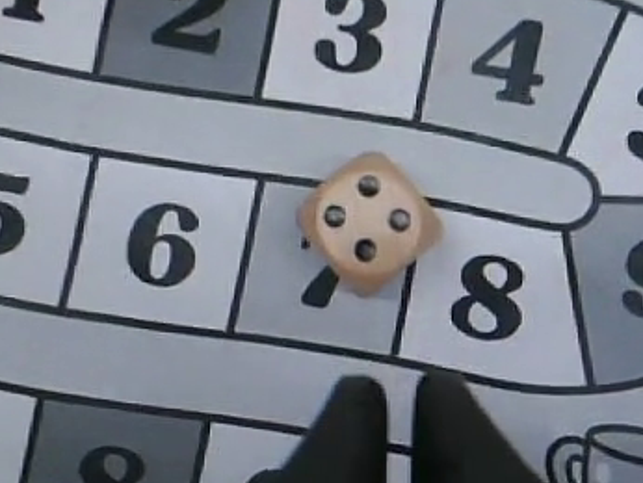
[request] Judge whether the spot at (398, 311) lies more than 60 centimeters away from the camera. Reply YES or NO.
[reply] NO.
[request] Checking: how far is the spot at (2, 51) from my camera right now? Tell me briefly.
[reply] Looks like 26.5 centimeters.
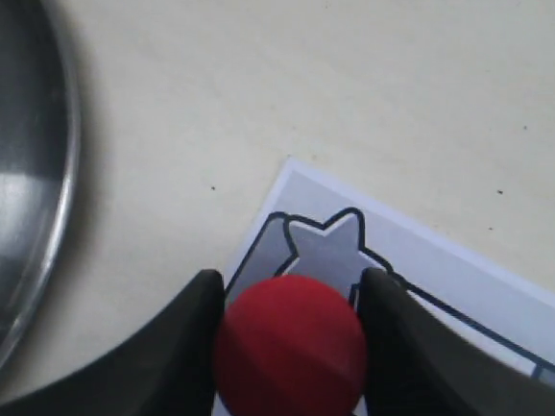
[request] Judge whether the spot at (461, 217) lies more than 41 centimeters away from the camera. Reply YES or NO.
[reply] NO.
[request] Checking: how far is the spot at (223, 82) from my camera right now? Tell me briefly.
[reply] Looks like 18.0 centimeters.
